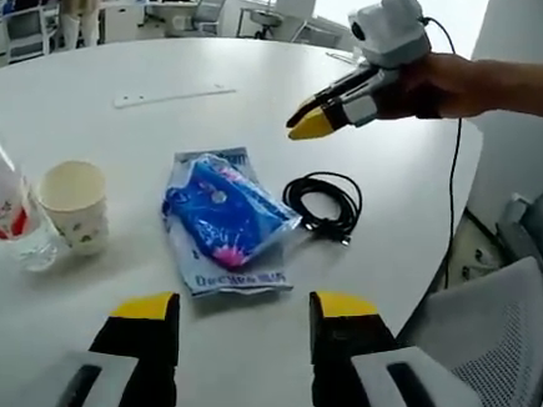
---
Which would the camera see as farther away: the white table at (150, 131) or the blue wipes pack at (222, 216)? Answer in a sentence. The white table sits farther back.
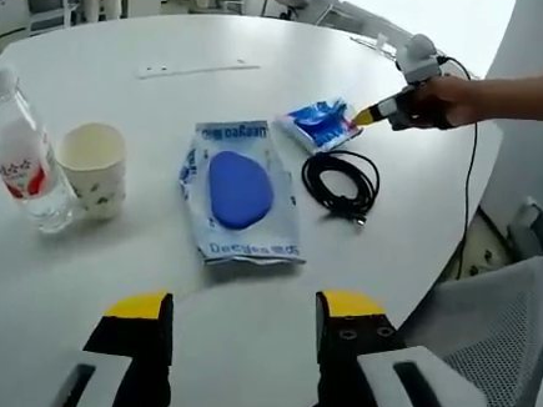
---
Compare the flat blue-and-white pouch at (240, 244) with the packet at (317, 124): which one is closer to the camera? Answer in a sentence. It looks like the flat blue-and-white pouch is nearer.
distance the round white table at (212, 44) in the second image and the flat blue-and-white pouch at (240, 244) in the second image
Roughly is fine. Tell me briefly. Close to 0.62 m.
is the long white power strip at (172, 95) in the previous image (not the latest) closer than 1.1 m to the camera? Yes.
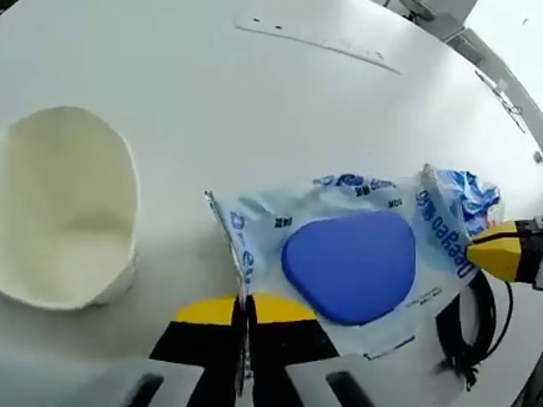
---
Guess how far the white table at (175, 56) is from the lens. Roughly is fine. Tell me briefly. 0.22 m or so.
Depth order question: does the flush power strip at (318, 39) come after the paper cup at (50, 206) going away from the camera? Yes.
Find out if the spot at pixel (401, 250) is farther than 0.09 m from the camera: Yes.
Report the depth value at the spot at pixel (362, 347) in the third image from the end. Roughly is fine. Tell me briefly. Approximately 0.07 m.
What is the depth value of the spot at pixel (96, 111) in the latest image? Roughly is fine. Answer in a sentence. The depth is 0.16 m.
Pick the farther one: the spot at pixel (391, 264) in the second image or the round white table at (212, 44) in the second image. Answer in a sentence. It would be the round white table at (212, 44) in the second image.
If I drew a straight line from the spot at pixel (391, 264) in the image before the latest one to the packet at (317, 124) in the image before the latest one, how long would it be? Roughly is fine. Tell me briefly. Somewhere around 0.23 m.
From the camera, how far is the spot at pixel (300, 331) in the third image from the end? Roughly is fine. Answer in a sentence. Its depth is about 0.23 m.
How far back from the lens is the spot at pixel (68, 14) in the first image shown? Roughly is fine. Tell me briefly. Close to 1.40 m.
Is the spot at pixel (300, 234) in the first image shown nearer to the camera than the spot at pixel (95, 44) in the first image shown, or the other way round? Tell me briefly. the spot at pixel (300, 234) in the first image shown
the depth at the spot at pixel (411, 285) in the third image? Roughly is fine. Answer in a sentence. The spot at pixel (411, 285) in the third image sits about 0.17 m away.
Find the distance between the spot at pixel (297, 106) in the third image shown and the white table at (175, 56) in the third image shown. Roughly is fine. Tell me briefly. About 0.13 m.
